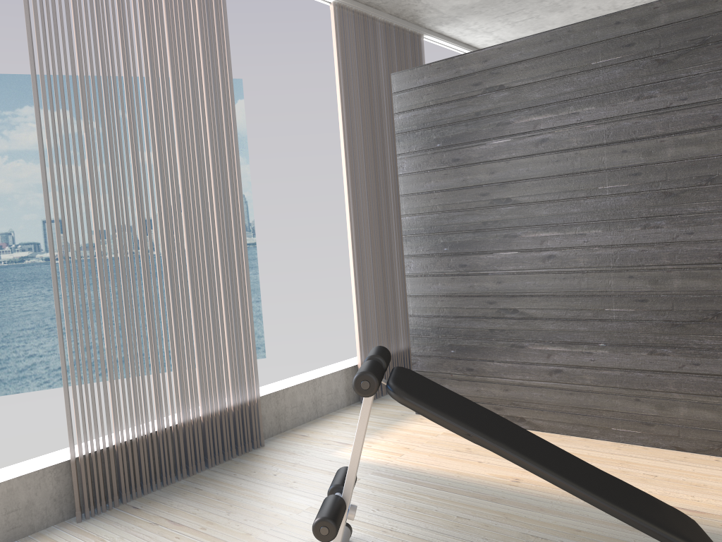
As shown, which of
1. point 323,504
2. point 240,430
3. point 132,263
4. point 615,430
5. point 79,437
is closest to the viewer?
point 323,504

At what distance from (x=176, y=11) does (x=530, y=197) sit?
2.09m

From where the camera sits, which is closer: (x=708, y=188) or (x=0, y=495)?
(x=0, y=495)

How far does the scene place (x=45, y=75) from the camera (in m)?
29.2

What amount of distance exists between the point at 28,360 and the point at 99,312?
99.4ft

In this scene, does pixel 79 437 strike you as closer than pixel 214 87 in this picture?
Yes

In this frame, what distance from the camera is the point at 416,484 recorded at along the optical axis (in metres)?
2.88

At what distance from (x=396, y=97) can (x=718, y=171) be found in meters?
1.85

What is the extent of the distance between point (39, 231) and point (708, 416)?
31.2 m

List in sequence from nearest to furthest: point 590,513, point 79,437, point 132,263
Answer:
1. point 590,513
2. point 79,437
3. point 132,263

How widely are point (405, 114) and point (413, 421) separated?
1.88 metres

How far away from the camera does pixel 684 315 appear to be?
2963mm

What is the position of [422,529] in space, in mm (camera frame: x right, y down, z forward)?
(240, 1006, 2435)

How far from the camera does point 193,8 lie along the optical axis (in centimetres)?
329

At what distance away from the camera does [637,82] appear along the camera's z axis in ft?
9.84

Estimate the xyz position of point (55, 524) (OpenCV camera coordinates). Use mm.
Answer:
(-1338, 1109, 2737)

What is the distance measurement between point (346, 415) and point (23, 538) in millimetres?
1977

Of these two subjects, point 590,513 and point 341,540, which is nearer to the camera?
point 341,540

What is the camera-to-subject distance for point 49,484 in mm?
2723

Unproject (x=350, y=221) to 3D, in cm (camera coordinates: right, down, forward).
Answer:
(-7, -33, 425)

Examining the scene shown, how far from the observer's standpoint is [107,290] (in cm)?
287

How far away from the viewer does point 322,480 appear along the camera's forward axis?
119 inches

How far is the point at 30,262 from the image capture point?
1148 inches
